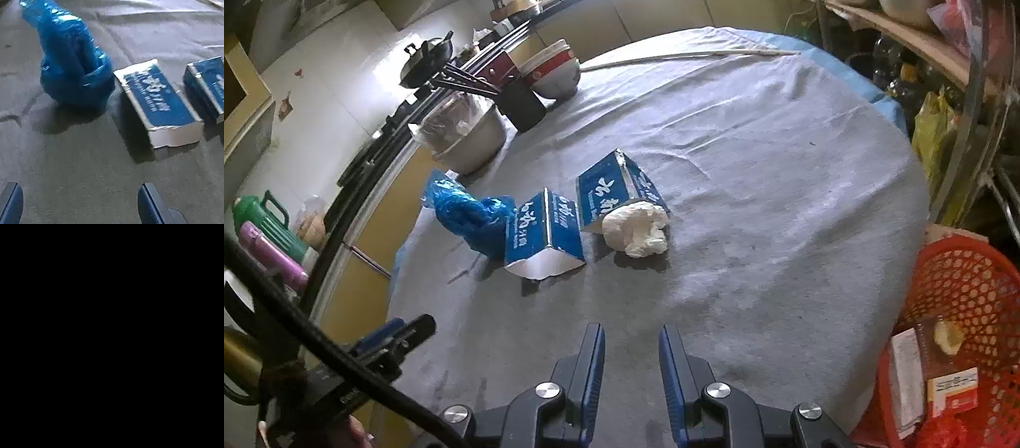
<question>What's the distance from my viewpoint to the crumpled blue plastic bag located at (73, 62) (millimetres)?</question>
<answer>207</answer>
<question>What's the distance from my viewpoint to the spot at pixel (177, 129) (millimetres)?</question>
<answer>217</answer>
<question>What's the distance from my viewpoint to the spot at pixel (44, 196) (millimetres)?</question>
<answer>192</answer>
